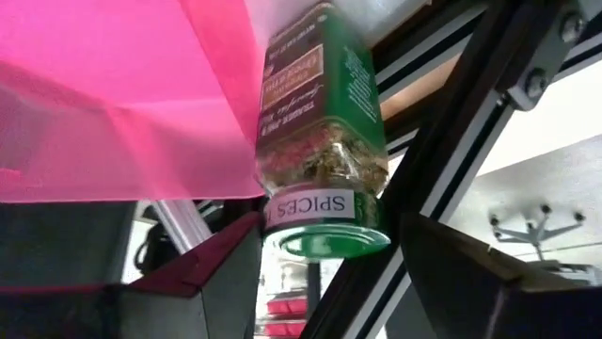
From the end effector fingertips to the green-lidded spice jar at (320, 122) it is 36 millimeters.
